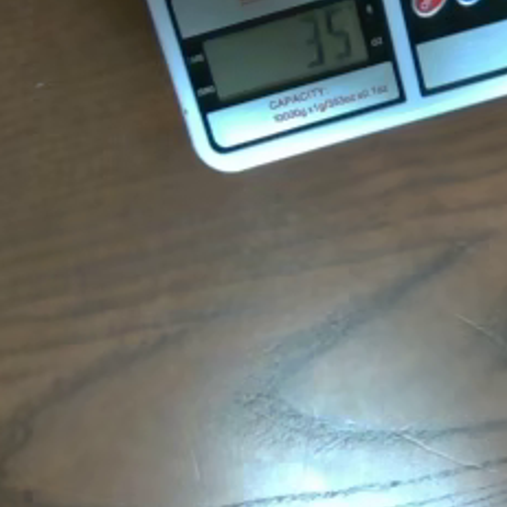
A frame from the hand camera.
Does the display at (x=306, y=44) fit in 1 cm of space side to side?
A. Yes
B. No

B. No

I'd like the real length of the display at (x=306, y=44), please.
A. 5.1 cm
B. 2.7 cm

A. 5.1 cm

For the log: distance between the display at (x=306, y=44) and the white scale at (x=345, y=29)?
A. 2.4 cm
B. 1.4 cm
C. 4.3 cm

B. 1.4 cm

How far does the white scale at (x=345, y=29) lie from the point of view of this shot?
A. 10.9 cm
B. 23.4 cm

B. 23.4 cm

